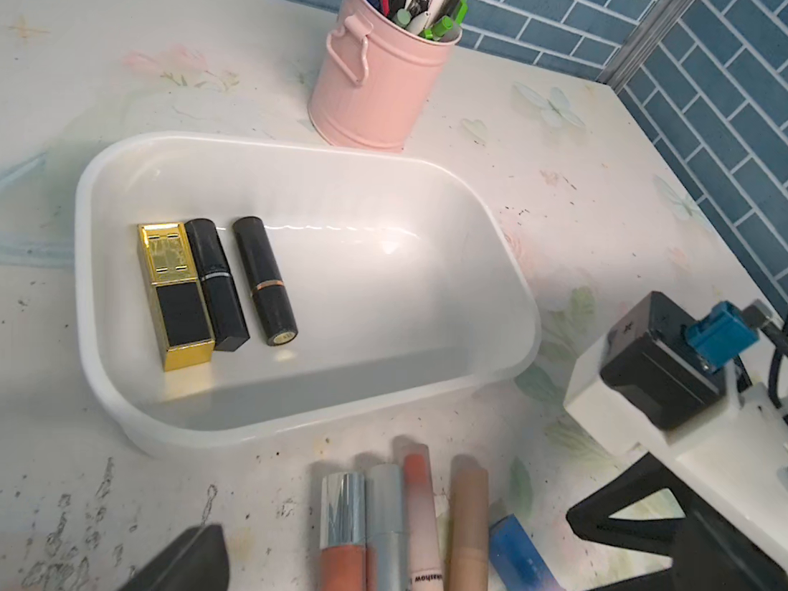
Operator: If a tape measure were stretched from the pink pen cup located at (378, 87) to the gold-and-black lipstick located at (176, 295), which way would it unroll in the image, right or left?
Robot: left
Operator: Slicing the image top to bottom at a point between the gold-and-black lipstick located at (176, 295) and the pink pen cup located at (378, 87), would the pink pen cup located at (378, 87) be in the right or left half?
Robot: right
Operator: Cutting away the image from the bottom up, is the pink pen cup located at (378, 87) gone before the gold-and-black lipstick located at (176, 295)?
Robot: no
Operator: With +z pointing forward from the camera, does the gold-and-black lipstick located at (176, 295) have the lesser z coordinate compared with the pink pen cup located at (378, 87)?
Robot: yes
